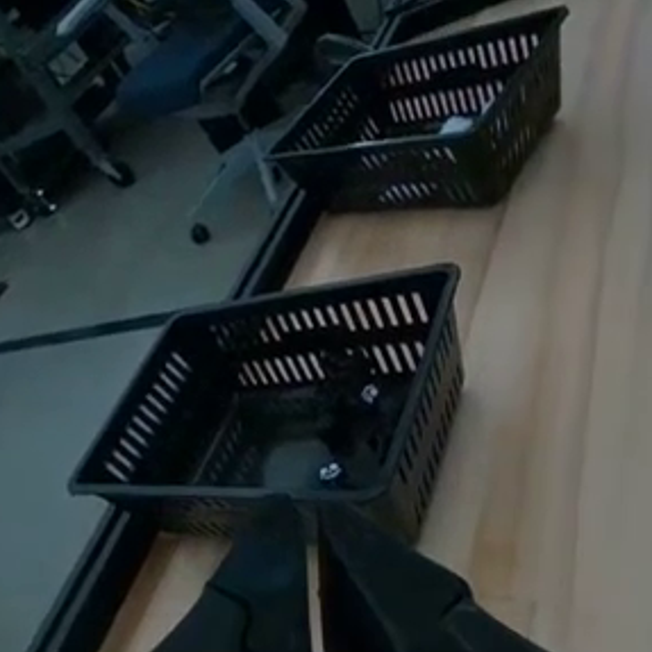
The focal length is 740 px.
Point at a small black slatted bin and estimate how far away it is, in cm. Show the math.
Pixel: (369, 153)
Opposite edges: (279, 165), (560, 97)
Apparent size = √((560 - 279)² + (165 - 97)²) = 289 px
Actual size ≈ 16.4 cm
Distance from the camera = focal length · actual size / apparent size = 740 · 16.4 / 289 = 42.0 cm
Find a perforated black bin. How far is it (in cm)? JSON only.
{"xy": [298, 382], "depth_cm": 36.1}
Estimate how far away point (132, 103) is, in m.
2.289
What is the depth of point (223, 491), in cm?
26.3
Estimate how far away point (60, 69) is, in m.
3.521
